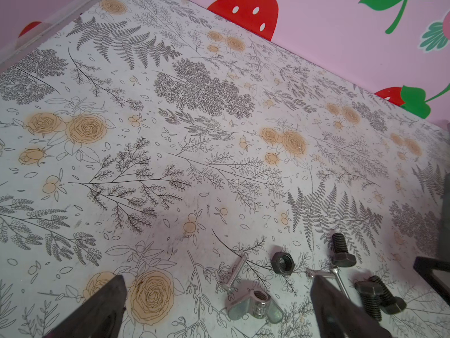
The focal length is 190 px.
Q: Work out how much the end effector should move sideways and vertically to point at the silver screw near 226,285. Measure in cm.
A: 0.5 centimetres to the right and 8.3 centimetres down in the gripper frame.
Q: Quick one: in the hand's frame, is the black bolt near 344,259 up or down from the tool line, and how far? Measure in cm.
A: For the arm to point straight at the black bolt near 344,259, its up/down shift in the gripper frame is 8.3 centimetres down.
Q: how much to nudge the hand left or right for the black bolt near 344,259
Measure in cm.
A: About 13.5 centimetres to the right.
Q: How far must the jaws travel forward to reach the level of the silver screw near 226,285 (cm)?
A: Close to 5.5 centimetres.
